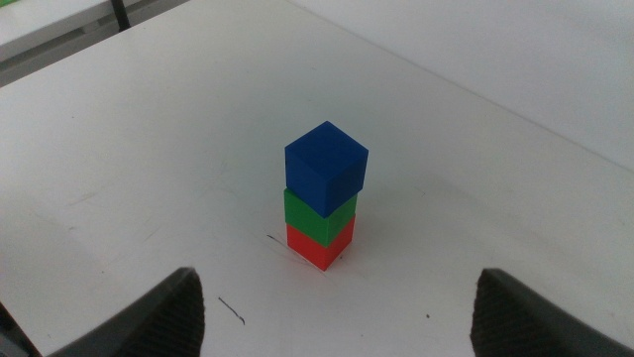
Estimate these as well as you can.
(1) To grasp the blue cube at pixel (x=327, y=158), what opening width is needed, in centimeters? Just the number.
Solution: 7.0
